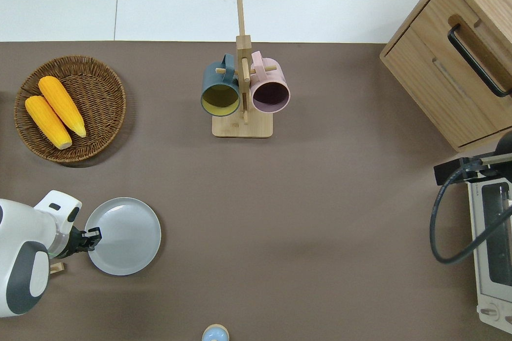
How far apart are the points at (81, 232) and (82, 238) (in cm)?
1.4
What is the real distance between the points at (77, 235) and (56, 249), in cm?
7.2
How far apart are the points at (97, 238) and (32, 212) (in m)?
0.20
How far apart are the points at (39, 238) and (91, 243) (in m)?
0.21
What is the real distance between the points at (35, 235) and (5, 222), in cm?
6.3
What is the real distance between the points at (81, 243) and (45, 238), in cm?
15.2
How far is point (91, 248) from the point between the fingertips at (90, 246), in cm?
1.7
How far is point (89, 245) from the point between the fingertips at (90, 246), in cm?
4.6
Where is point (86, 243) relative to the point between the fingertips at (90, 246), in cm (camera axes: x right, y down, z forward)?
1.4, -1.8, -4.7
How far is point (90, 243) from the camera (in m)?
0.77
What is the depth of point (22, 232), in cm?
52.4
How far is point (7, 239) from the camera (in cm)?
49.8
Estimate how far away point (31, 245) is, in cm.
52.9
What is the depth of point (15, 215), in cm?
51.5
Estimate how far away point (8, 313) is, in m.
0.50
